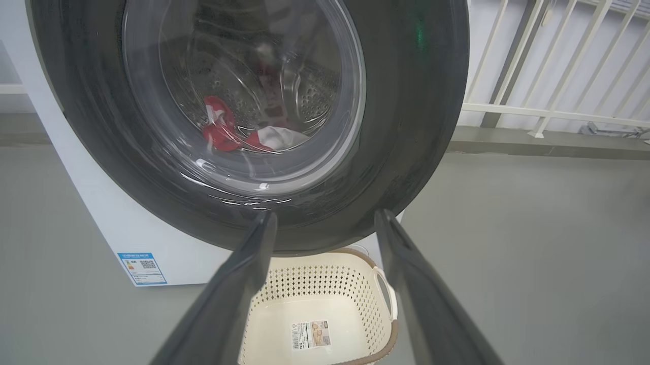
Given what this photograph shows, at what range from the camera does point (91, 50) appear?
276 millimetres

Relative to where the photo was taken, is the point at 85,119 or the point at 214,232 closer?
the point at 85,119

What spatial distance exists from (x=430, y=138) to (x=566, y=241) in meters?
0.896

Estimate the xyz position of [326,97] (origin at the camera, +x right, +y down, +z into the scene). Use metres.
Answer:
(0.002, -0.134, 0.402)

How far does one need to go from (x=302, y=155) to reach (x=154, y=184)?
23.5cm

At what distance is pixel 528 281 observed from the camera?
652 mm

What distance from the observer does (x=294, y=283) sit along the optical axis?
559mm

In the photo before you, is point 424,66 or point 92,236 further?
point 92,236

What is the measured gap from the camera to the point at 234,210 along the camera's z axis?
0.397 m

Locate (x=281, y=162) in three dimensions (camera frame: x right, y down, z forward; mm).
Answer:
(-80, -29, 450)

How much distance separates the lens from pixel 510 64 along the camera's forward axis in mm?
1275

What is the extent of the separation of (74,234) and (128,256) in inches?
15.07

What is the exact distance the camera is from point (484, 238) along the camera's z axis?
0.781m

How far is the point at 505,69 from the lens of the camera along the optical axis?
1305 mm

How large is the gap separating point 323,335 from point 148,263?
0.396 meters

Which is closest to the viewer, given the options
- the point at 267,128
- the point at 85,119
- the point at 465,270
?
the point at 85,119

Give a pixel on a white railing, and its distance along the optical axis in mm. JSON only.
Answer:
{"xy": [549, 107], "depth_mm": 1360}

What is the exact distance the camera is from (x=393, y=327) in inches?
15.55
